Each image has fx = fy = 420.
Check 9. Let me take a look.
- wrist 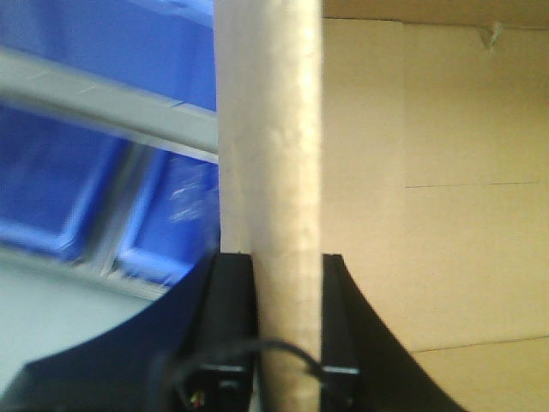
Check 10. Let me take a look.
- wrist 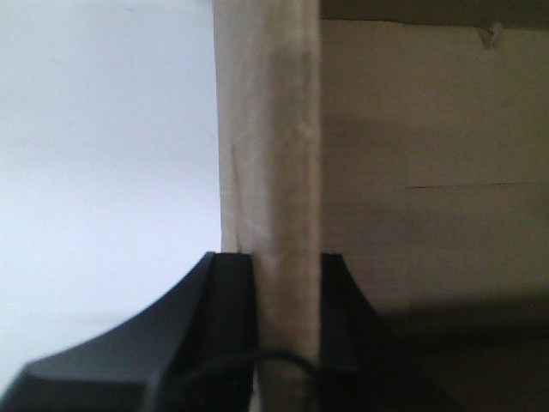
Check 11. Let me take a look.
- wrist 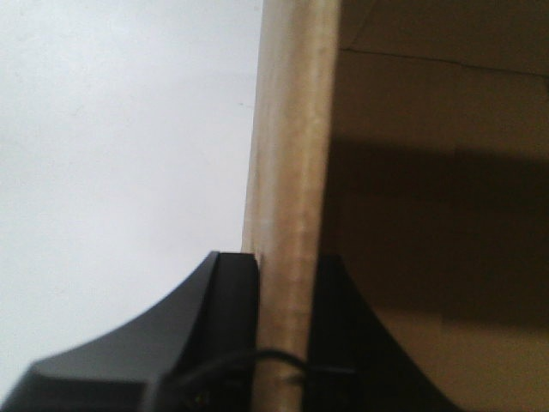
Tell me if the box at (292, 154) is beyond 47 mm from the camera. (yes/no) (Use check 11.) yes
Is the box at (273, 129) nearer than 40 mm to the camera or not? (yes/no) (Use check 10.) no
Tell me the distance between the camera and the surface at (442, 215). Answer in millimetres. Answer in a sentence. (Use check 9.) As far as I can tell, the surface at (442, 215) is 333 mm from the camera.
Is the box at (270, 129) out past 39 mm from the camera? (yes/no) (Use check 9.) yes
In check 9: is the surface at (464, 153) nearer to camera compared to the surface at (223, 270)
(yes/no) no
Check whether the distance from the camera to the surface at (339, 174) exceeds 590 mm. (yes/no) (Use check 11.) no
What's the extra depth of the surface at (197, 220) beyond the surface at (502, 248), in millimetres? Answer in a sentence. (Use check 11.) The difference in camera distance, the surface at (197, 220) minus the surface at (502, 248), is 62 mm.
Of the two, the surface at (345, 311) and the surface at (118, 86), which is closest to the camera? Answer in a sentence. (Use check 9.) Of the surface at (345, 311) and the surface at (118, 86), the one in front from the camera's view is the surface at (345, 311).
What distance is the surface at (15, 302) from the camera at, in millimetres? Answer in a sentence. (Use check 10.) The camera's distance to the surface at (15, 302) comes out to 374 mm.
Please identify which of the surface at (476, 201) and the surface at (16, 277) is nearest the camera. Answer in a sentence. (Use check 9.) Of the surface at (476, 201) and the surface at (16, 277), nearest the camera position is the surface at (476, 201).
